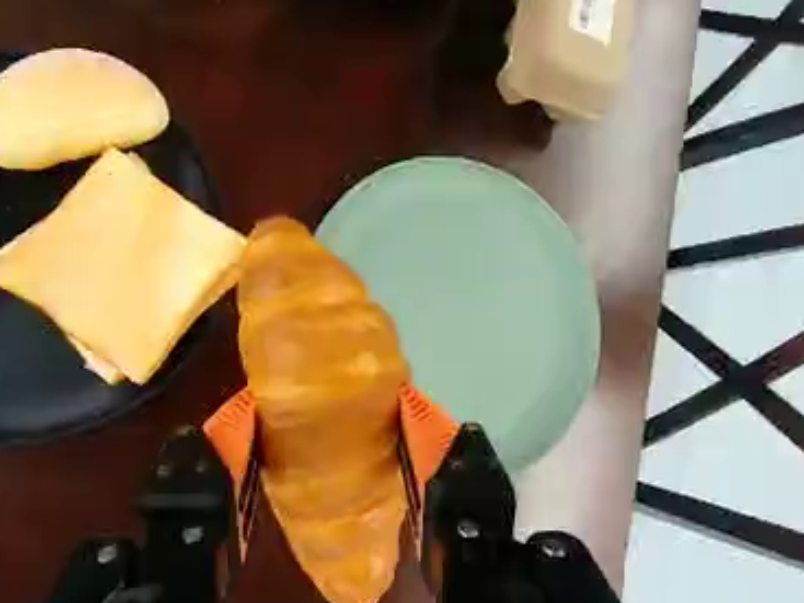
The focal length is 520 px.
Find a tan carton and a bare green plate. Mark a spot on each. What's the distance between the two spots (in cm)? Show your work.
Tan carton: pixel (568, 29), depth: about 40.5 cm
Bare green plate: pixel (496, 292), depth: about 42.2 cm
Gap across the image: about 21.1 cm
Depth gap = 42.2 - 40.5 = 1.7 cm
Total distance = sqrt(gap across the image^2 + depth gap^2) = sqrt(21.1^2 + 1.7^2) = 21.2 cm
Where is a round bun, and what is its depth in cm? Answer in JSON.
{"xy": [71, 108], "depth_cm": 31.5}
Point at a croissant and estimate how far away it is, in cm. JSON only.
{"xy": [323, 380], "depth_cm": 16.3}
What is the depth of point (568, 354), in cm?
42.8
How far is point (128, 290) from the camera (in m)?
0.32
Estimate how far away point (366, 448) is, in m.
0.17
